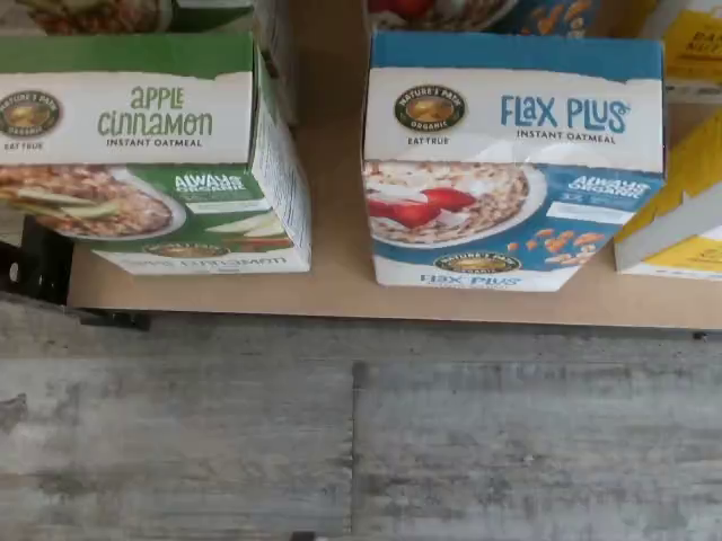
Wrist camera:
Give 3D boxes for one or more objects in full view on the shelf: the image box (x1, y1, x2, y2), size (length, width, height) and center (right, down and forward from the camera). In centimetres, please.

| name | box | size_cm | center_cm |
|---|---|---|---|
| blue oatmeal box | [363, 32, 664, 292] | [12.0, 8.2, 20.6] | [6.7, -4.0, 37.9] |

